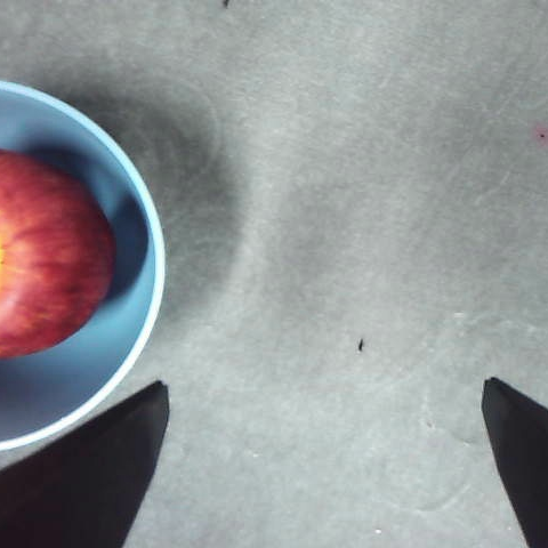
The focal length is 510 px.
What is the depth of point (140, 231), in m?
0.22
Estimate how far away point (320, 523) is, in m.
0.23
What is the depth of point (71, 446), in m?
0.09
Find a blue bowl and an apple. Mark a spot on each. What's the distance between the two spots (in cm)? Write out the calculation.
Blue bowl: pixel (14, 402), depth ≈ 19.0 cm
Apple: pixel (34, 239), depth ≈ 16.2 cm
Difference in the image plane ≈ 6.3 cm
Depth difference = 19.0 - 16.2 = 2.8 cm
Total distance = sqrt(difference in the image plane^2 + depth difference^2) = sqrt(6.3^2 + 2.8^2) = 6.9 cm
